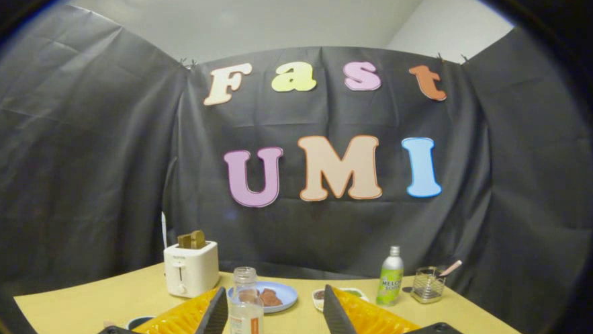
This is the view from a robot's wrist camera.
Measured in 3D, the distance from point (383, 332) to the orange label located at (246, 321) is 29 centimetres.
The z-distance from the camera to the orange label located at (246, 321) is 25 centimetres.
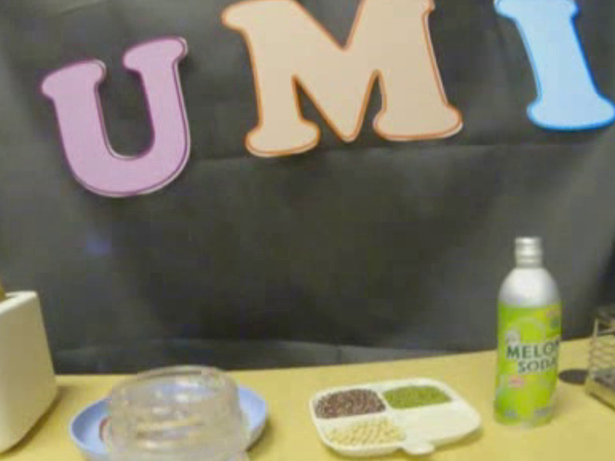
Measured in 3D, the distance from point (363, 10) to the can located at (527, 334) is 67 centimetres.
The z-distance from the camera to the tray located at (396, 415) is 45 centimetres.
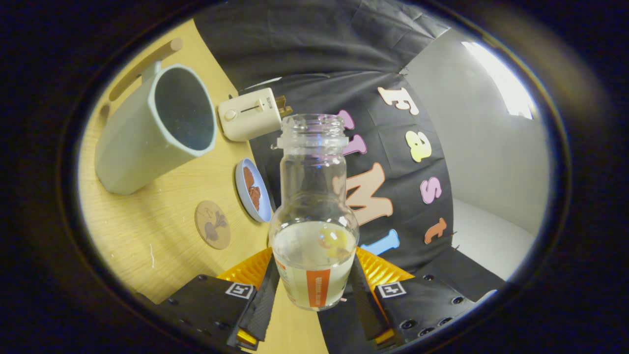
Measured in 3D, the distance from the cream toaster located at (249, 115) to point (260, 182) is 24 centimetres.
The z-distance from the camera to the small blue plate located at (244, 194) is 32 centimetres.
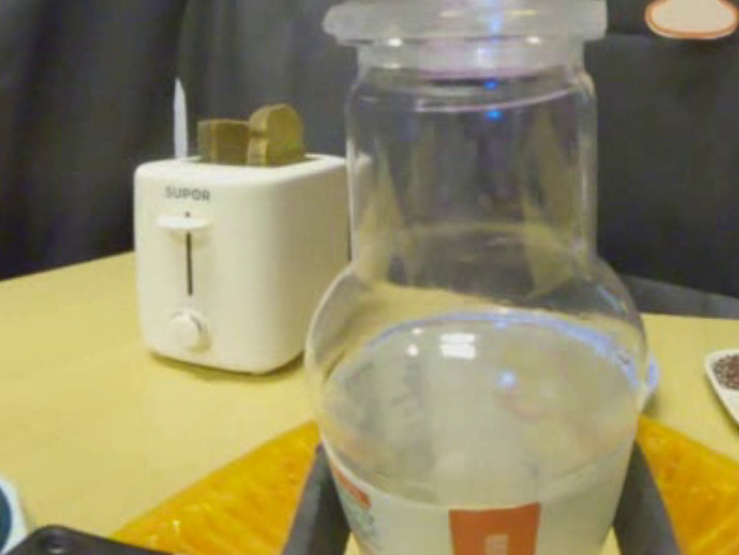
Measured in 3D, the distance from the bottle located at (479, 306) to the desk located at (32, 379) is 42 centimetres.
The z-distance from the camera to the desk located at (32, 379) is 40 centimetres.
